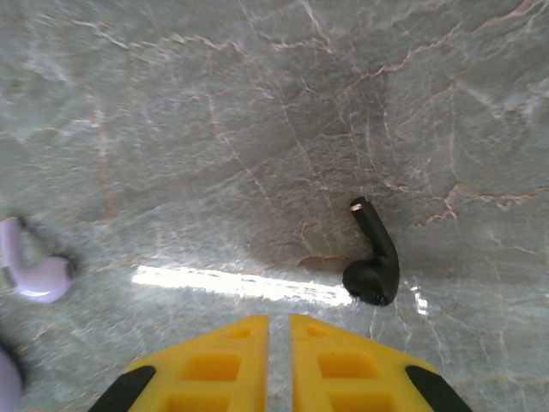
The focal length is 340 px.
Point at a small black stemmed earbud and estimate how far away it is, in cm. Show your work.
Location: (371, 281)
Edge pixels: (368, 302), (377, 214)
Span in pixels = sqrt((377 - 368)^2 + (302 - 214)^2) = 88 px
Real span: about 2.7 cm
Depth = focal length * real span / span in pixels = 340 * 2.7 / 88 = 10.4 cm
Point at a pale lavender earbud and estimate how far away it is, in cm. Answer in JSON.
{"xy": [43, 282], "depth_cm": 11.4}
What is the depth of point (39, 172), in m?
0.113
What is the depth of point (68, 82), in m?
0.101
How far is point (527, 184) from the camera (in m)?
0.091
